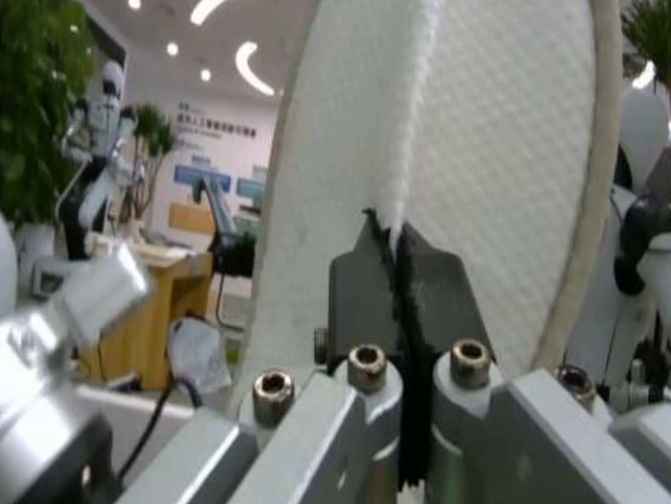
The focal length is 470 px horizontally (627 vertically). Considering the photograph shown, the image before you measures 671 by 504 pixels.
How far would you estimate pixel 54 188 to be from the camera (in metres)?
2.734

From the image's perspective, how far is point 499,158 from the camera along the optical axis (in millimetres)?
143

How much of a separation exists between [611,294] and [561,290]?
1.129 metres

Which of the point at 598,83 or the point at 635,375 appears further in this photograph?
the point at 635,375

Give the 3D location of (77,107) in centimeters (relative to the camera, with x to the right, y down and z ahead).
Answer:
(-156.8, -66.4, 286.8)

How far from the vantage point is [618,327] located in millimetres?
1100

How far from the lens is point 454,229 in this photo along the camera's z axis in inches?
5.59

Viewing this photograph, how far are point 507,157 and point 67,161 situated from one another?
3.160 meters

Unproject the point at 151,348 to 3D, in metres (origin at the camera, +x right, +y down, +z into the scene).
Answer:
(-0.695, 0.272, 1.791)

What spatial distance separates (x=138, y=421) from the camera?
550 millimetres

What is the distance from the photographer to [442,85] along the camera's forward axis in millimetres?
145

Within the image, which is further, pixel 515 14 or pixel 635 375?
pixel 635 375

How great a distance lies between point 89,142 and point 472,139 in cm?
314.6

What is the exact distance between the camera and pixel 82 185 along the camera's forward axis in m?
2.803

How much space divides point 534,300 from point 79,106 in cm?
326.2

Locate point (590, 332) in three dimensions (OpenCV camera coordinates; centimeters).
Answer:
(61.9, 14.6, 111.6)

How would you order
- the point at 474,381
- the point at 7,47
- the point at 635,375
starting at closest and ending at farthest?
the point at 474,381 < the point at 635,375 < the point at 7,47

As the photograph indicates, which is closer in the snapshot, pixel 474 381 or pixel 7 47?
pixel 474 381

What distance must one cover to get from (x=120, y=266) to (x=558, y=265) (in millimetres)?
172

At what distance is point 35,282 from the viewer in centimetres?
276.8

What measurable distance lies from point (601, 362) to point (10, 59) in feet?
9.705

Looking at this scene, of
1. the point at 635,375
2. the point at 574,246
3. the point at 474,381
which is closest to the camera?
the point at 474,381

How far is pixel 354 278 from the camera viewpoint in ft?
0.381
